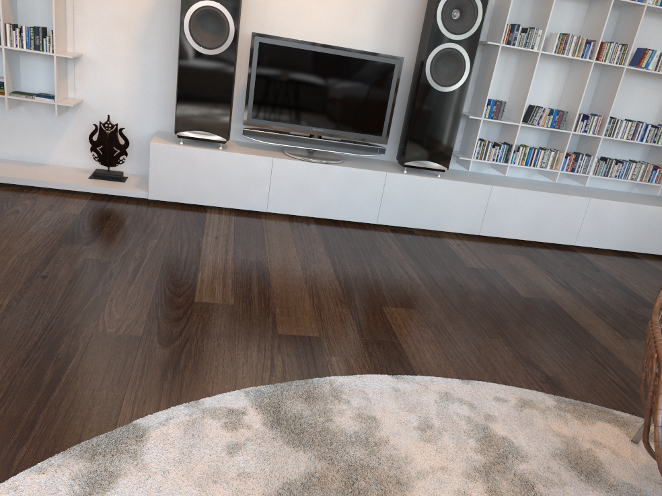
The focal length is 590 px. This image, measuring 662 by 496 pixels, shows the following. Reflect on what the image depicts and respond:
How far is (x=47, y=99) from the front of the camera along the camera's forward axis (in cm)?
313

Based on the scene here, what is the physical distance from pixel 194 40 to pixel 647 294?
2.66m

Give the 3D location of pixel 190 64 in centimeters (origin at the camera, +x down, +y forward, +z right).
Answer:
(-92, 307, -70)

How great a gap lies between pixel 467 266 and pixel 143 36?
2.12 m

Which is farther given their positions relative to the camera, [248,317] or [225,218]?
[225,218]

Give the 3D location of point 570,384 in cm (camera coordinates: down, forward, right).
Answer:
(48, 205, 84)

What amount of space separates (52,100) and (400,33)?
6.29 ft

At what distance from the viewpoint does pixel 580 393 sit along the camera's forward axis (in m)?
2.01

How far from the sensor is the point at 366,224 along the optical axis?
352 cm

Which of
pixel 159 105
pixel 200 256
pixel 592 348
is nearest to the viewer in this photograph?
pixel 592 348

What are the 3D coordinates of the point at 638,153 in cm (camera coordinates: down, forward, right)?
(-62, 396, 201)

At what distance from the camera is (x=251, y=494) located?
4.29ft

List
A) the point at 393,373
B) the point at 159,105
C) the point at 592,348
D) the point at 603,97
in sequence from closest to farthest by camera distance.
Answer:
the point at 393,373
the point at 592,348
the point at 159,105
the point at 603,97

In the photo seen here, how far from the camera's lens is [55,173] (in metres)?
3.28

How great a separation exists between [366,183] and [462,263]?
715 mm

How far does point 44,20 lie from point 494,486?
3132 millimetres

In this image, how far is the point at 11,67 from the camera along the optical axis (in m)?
3.13

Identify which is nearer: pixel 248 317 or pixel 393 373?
pixel 393 373

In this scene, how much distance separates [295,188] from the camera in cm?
334

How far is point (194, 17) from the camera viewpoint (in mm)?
2992

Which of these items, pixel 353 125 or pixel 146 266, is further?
pixel 353 125

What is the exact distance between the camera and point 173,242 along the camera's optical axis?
9.03ft

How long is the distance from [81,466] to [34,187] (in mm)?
2273
